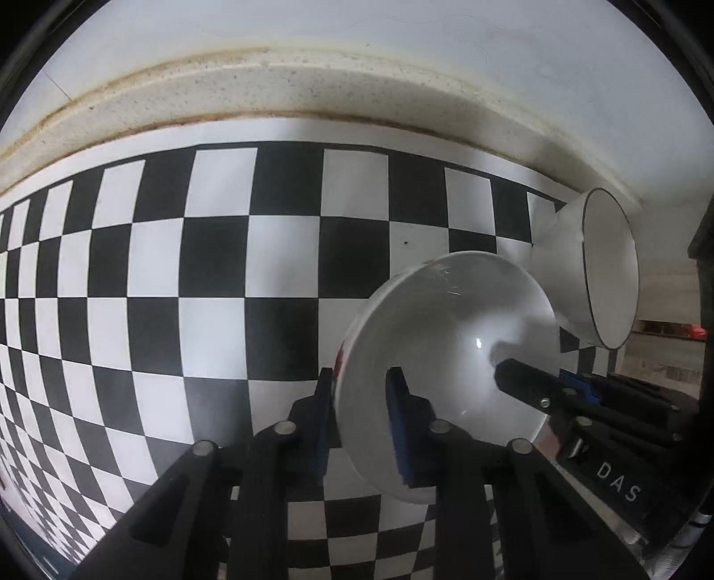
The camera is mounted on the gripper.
- Tell me how far into the scene pixel column 471, row 155 sits, measured from the camera.
[A] 6.2 inches
[B] 9.5 inches
[C] 4.1 inches
[D] 14.4 inches
- [A] 6.2 inches
- Find the distance between pixel column 194, row 310 and the camera.
[A] 2.4 inches
[B] 4.9 inches
[C] 1.1 inches
- [B] 4.9 inches
- what depth is pixel column 245, row 258 at
[A] 22.9 inches
[B] 10.8 inches
[C] 2.4 inches
[D] 5.1 inches
- [D] 5.1 inches
- I'd like the distance from the camera to pixel column 451, row 301.
[A] 5.9 inches
[B] 3.9 inches
[C] 2.5 inches
- [A] 5.9 inches
- Which is more close to camera, pixel column 277, row 465 or pixel column 226, row 350?
[A] pixel column 277, row 465
[B] pixel column 226, row 350
- [A] pixel column 277, row 465
- Report the depth value at pixel column 508, row 206.
[A] 6.7 inches
[B] 3.1 inches
[C] 4.6 inches
- [A] 6.7 inches
